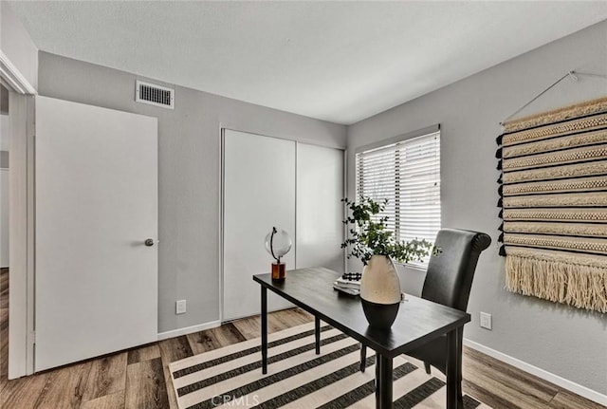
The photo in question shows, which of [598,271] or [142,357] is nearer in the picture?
[598,271]

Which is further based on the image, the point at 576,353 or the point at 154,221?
the point at 154,221

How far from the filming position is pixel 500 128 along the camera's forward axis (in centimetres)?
212

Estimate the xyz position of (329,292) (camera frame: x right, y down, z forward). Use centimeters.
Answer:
(15, 51, 156)

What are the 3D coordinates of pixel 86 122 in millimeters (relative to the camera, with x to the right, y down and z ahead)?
(-1659, -624, 2070)

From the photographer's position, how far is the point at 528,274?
190cm

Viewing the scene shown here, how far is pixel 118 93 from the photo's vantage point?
2299mm

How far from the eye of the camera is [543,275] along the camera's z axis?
6.00ft

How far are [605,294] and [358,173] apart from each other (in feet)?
8.00

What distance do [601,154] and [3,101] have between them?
5286 millimetres

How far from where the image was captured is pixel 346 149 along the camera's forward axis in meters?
3.78

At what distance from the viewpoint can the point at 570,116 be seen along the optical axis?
1.73 m

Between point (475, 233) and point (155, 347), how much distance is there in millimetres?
2591

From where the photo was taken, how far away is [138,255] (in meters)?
2.27

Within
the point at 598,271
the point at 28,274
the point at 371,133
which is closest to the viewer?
the point at 598,271

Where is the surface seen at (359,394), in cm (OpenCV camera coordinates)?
(35, 119, 169)

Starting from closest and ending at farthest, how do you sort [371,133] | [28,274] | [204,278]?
[28,274], [204,278], [371,133]

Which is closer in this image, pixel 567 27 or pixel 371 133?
pixel 567 27

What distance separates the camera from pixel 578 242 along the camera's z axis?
1688mm

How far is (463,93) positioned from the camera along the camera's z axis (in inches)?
93.5

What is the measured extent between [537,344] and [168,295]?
2.95 m

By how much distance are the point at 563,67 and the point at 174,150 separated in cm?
307

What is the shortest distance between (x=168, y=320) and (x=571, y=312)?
3.09 m
